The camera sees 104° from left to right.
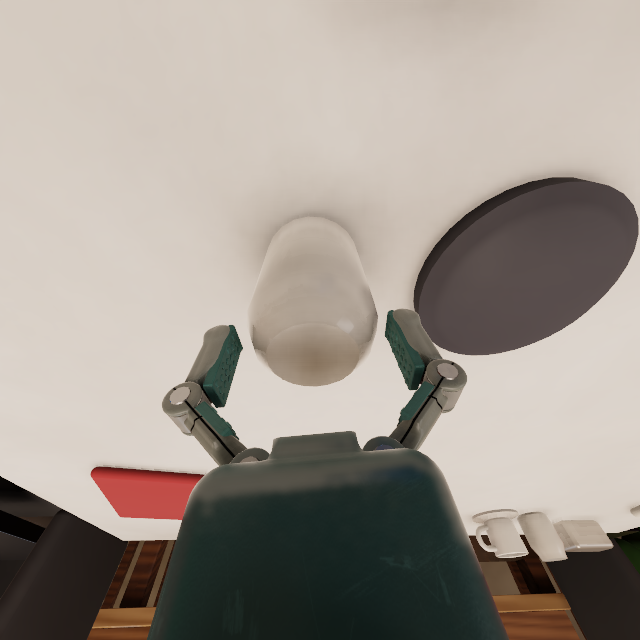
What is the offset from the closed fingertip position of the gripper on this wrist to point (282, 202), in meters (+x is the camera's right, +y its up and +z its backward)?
(-0.020, 0.077, -0.036)

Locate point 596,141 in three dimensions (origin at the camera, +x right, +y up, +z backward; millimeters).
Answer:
(155, 100, -140)

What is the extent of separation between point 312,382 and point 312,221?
0.309 feet

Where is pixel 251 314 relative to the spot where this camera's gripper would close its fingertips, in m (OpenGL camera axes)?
(-0.027, 0.006, 0.010)

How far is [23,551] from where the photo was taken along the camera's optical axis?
90.9cm

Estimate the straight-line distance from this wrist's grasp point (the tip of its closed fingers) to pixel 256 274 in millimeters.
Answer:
89

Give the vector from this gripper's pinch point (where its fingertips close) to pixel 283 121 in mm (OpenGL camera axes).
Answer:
(-15, 108, -11)

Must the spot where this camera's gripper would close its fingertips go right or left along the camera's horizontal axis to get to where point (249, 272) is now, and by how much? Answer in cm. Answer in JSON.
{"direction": "left", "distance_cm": 4.9}

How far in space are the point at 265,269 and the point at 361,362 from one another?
6.5cm

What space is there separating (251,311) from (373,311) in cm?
5.5

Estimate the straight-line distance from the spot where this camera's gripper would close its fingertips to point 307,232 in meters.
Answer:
0.054

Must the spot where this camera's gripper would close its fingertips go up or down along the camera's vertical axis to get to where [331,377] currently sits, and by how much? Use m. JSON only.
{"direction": "down", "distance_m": 0.023}

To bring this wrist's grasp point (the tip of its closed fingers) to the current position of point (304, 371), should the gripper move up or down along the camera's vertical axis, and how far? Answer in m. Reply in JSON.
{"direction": "down", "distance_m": 0.019}

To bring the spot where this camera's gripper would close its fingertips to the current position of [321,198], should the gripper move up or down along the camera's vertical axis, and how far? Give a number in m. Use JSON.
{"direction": "up", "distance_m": 0.079}

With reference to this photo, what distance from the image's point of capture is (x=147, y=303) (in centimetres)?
20.1

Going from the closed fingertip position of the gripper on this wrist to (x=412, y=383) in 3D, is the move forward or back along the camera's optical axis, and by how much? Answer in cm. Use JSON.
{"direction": "back", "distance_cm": 2.5}

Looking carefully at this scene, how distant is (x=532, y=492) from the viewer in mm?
534

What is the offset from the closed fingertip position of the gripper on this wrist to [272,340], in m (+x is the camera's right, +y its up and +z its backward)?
(-0.015, -0.004, 0.020)

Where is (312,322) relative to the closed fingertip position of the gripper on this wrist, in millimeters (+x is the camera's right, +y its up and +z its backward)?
(1, 3, 25)

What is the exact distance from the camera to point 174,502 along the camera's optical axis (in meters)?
0.465
